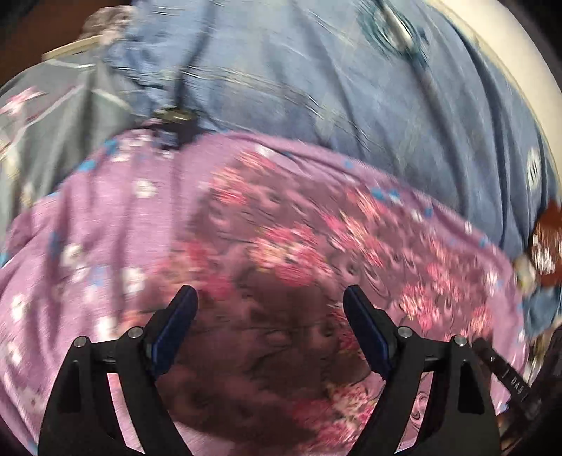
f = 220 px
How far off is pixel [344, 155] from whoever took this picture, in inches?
~12.0 in
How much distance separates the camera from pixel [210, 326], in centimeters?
~12.2 cm
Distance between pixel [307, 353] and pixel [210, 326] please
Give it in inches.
~2.6 in
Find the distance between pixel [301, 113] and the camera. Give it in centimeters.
~28.2 cm
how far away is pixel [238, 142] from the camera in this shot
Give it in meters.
~0.293 m
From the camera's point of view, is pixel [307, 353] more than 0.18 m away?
no
